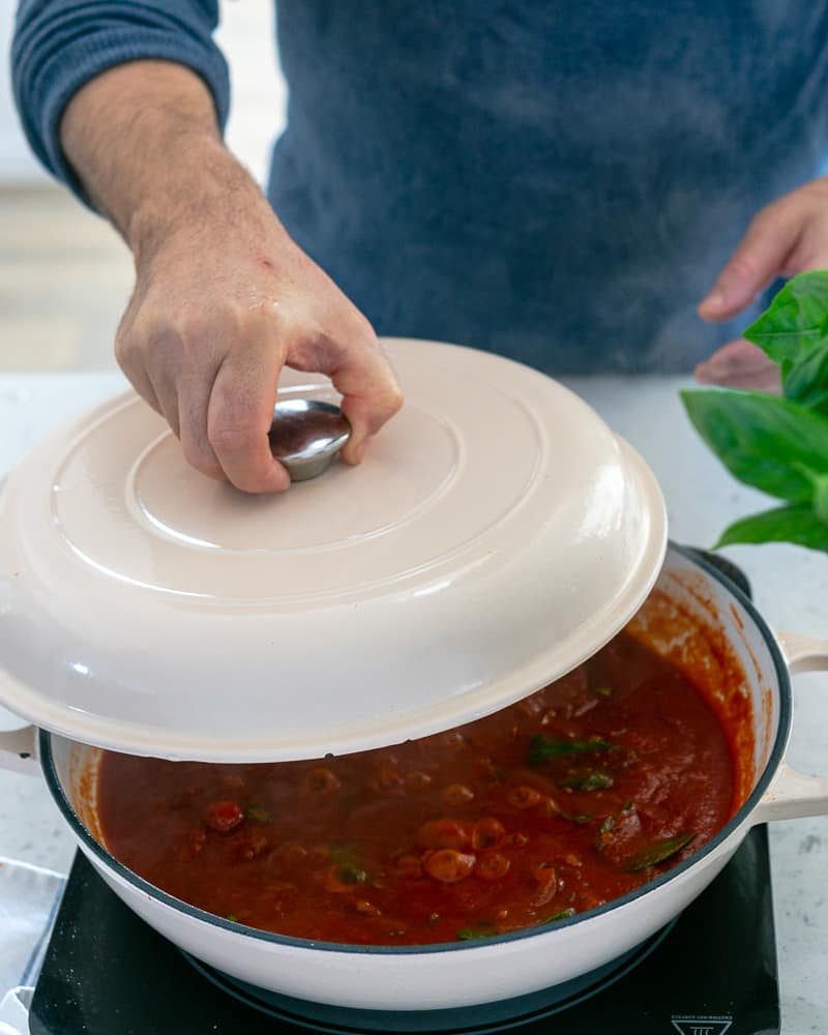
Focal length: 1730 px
the shirt sleeve cuff at pixel <95, 63> range from camera (inches) = 35.1
breadth of the shirt sleeve cuff at pixel <95, 63> (inches) = 4.1
the black pot rim at pixel <491, 940> camera range (inches) = 23.6
